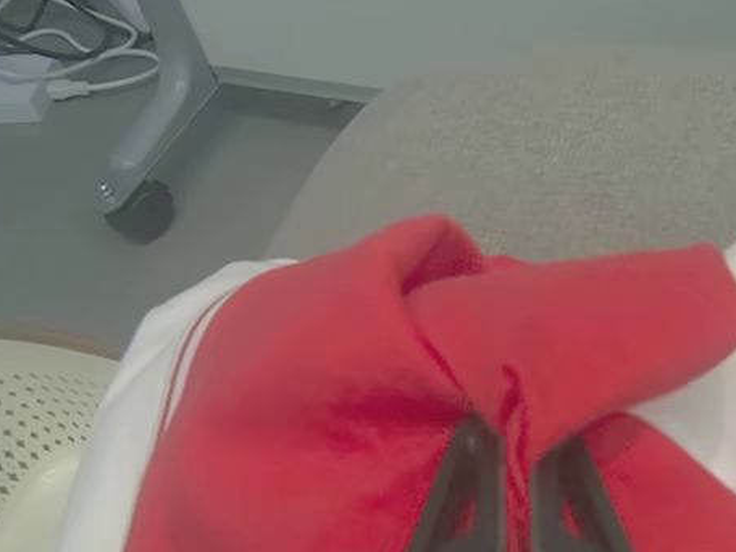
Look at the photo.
Operator: What's nearer the camera in this picture, the spot at <602, 207> or the spot at <108, 268>?
[A] the spot at <108, 268>
[B] the spot at <602, 207>
Robot: [B] the spot at <602, 207>
Operator: What's nearer the camera in this picture, the spot at <55, 459> or the spot at <627, 136>?
[A] the spot at <55, 459>
[B] the spot at <627, 136>
Robot: [B] the spot at <627, 136>
Operator: What's nearer the camera in this picture, the spot at <136, 288> or the spot at <376, 150>?
[A] the spot at <376, 150>
[B] the spot at <136, 288>
Robot: [A] the spot at <376, 150>
